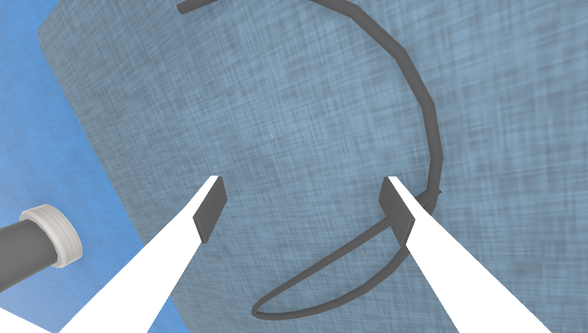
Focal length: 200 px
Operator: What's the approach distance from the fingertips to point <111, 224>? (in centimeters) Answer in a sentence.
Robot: Only counting the approach direction, point <111, 224> is forward of the fingertip plane by 7 cm.
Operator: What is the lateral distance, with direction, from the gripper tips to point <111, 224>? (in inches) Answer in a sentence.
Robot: To be in line with point <111, 224>, the fingertips should slide 9 in left.
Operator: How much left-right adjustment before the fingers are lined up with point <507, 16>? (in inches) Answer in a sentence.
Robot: The left/right displacement of point <507, 16> relative to the tool tip is 3 in right.
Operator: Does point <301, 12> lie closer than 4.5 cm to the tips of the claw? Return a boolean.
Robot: False
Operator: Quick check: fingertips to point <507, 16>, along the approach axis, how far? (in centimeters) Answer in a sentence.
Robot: To be level with point <507, 16>, the gripper must still advance 1 cm.
